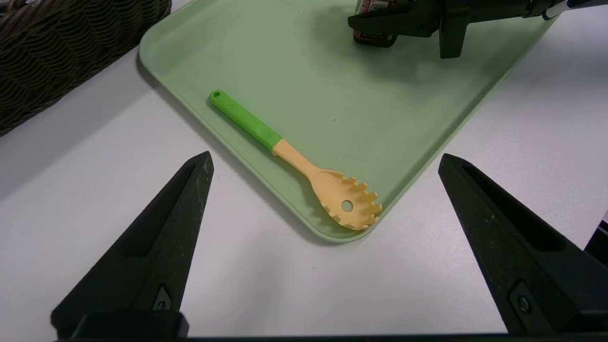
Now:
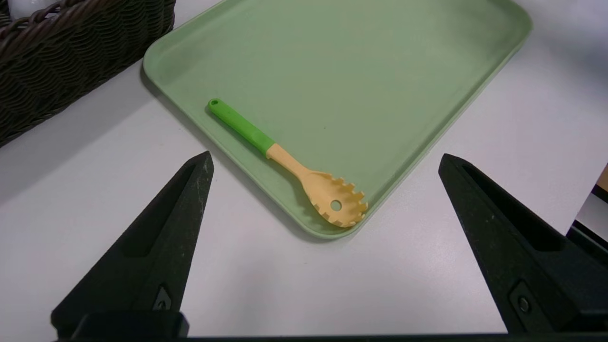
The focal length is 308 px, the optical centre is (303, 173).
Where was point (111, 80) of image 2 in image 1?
[106, 69]
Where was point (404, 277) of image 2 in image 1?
[418, 282]
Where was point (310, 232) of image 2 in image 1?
[320, 234]
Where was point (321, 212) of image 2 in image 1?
[331, 214]
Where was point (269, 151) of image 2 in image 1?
[275, 147]
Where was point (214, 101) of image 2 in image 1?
[216, 93]
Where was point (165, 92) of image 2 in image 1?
[163, 83]
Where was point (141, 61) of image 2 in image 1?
[137, 49]
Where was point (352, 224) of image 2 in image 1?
[365, 227]
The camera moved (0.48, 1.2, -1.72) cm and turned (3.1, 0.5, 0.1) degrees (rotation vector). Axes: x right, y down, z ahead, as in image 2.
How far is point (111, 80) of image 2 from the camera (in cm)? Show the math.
In image 1: (106, 69)
Lens distortion: small
Corrected for the turn = (106, 69) rotated by (-3.1, -0.5, -0.1) degrees = (105, 87)
Parallax in y = 87 − 80 = 7 px, too small to triangulate
Depth ≈ 30.3 cm
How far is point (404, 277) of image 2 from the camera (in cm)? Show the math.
In image 1: (418, 282)
Lens distortion: small
Corrected for the turn = (418, 282) rotated by (-3.1, -0.5, -0.1) degrees = (418, 301)
Parallax in y = 301 − 277 = 24 px
Pixels from centre = 301 − 173 = 128 px
Depth = (focal length × move down − pixels from centre × move ahead) / parallax = (308 × 1.2 − 128 × (-1.72)) / 24 = (369.6 − (-220.16)) / 24 = 589.76 / 24 = 24.6 cm
